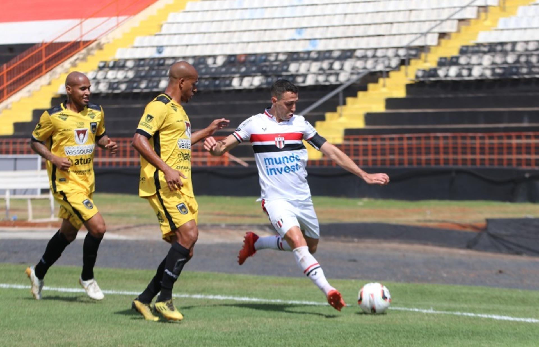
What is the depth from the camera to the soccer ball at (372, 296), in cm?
1471.1
